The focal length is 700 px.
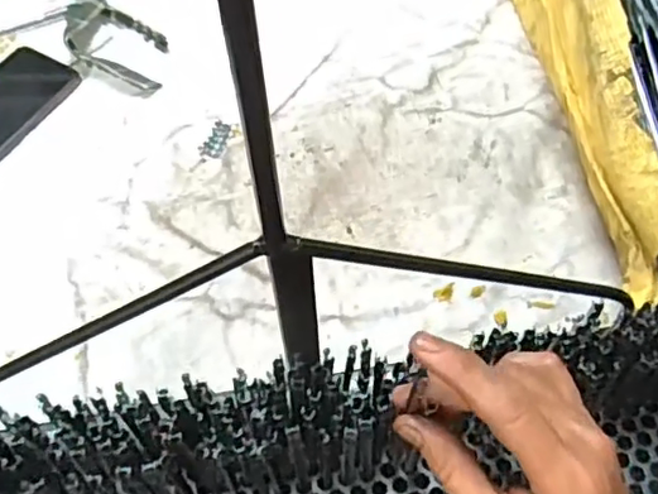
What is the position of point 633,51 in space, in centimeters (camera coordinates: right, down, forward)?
(22.2, -14.3, 49.7)

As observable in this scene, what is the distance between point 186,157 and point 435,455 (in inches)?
15.44

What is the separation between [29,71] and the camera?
68.3 cm

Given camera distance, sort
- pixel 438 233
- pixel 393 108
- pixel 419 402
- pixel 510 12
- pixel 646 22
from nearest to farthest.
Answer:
pixel 419 402, pixel 646 22, pixel 438 233, pixel 393 108, pixel 510 12

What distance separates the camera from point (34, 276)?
560 millimetres

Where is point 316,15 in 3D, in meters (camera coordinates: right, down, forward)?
(-0.013, -0.243, 0.726)

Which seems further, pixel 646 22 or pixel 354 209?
pixel 354 209

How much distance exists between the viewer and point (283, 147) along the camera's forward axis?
618 millimetres

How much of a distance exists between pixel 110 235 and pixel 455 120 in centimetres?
31.9

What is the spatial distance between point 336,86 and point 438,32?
0.409ft

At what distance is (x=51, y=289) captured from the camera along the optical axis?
0.550 meters

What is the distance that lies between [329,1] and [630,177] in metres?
0.398

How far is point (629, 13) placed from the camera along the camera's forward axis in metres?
0.505

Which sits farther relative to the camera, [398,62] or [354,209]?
[398,62]

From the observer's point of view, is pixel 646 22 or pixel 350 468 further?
pixel 646 22

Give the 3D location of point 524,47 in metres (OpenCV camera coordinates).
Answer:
(0.197, -0.201, 0.689)

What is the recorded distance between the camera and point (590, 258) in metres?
0.555

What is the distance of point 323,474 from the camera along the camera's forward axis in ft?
1.300

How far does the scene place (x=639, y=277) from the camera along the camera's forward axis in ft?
1.582

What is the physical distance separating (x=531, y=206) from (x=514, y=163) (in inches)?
1.63

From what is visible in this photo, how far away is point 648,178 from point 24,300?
46.1 cm

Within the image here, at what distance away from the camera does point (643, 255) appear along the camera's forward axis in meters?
0.483

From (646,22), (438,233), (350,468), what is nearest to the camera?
(350,468)
